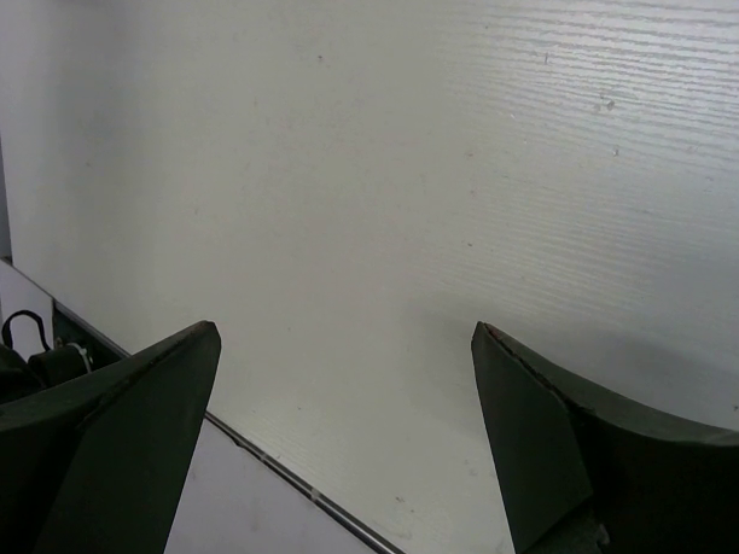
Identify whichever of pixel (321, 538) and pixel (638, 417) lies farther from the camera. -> pixel (321, 538)
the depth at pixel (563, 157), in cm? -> 24.5 cm
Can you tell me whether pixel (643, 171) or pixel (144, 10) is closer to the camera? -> pixel (643, 171)
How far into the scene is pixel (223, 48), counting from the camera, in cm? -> 37.1 cm
